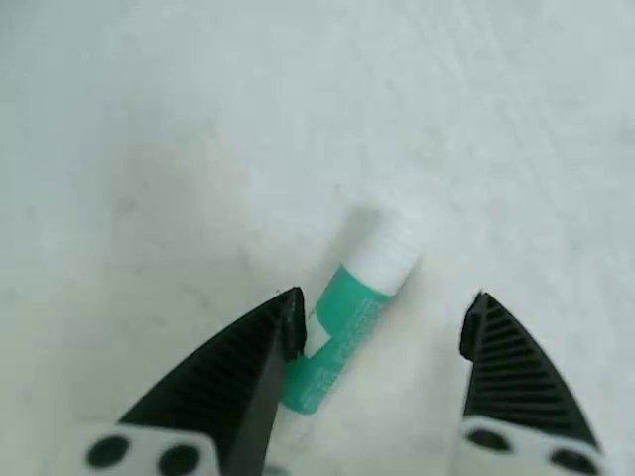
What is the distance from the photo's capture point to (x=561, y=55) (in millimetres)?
151

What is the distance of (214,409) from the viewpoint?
3.56 inches

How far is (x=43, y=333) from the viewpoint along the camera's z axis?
0.20 meters

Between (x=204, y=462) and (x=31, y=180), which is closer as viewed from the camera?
(x=204, y=462)

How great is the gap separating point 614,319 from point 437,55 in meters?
0.11

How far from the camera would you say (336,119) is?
0.17 metres

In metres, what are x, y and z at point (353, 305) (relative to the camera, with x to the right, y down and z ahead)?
(0.008, 0.022, 0.147)

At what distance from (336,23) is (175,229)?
4.04 inches

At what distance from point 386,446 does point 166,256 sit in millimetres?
114

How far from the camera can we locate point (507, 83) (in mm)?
155

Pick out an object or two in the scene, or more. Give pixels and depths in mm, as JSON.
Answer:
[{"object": "glue stick", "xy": [347, 322], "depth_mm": 148}]

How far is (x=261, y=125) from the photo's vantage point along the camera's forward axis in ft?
0.57

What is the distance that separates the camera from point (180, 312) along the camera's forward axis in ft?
0.60

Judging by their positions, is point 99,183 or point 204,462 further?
point 99,183

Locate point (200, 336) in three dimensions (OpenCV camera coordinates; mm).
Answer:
(-52, 40, 182)

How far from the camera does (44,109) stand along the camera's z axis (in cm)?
19.9

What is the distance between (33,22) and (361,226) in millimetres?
179
